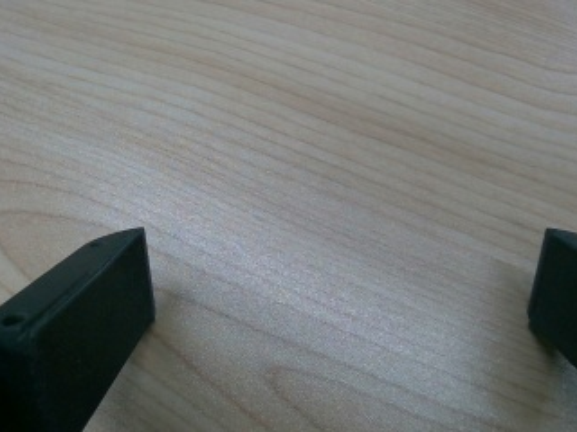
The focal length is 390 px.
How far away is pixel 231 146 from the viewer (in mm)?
120

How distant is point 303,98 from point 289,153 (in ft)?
0.074

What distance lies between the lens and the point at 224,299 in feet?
0.325

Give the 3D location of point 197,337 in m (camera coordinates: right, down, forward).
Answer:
(-0.022, 0.029, 0.095)

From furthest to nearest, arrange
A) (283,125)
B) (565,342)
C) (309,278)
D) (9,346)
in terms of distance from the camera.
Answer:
(283,125)
(309,278)
(565,342)
(9,346)

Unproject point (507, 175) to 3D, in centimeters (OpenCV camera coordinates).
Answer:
(6.4, -1.2, 11.1)

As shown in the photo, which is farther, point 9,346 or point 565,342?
point 565,342

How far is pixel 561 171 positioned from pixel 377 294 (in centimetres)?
6.8

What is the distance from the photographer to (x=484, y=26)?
0.140m

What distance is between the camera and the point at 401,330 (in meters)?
0.094

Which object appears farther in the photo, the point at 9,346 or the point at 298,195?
the point at 298,195

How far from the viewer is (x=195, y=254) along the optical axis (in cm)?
10.5

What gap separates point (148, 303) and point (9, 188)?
0.061m

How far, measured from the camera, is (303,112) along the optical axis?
125mm

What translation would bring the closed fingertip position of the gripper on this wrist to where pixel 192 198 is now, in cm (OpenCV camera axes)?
(-4.1, -1.1, 0.1)

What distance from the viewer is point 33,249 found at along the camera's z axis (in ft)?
0.353

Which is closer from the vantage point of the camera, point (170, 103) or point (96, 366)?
point (96, 366)

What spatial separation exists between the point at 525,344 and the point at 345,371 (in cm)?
4.4

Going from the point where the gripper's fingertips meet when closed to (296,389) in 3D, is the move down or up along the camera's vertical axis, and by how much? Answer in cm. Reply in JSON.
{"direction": "down", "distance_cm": 3.3}

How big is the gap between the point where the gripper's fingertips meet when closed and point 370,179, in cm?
2.0

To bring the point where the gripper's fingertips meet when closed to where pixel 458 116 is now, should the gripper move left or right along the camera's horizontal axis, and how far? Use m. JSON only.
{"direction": "right", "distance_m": 0.040}

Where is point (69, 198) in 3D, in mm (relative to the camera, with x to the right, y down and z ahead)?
(-62, -5, 114)

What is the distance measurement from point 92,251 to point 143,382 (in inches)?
1.47

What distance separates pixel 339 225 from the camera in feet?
0.350

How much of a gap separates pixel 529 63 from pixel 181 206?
125 millimetres

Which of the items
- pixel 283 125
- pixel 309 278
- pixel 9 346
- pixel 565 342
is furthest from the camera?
pixel 283 125

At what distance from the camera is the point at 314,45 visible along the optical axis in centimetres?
13.8
